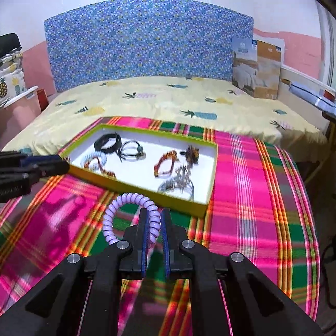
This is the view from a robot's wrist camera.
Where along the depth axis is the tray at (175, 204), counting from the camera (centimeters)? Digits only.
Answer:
21.2
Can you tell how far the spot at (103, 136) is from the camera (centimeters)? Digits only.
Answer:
33.9
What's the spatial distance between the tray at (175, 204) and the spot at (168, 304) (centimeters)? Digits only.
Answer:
13.1
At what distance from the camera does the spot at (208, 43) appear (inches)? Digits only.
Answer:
43.3
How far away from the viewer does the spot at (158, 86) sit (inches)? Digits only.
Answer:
42.8
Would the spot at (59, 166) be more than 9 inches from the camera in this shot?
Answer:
no
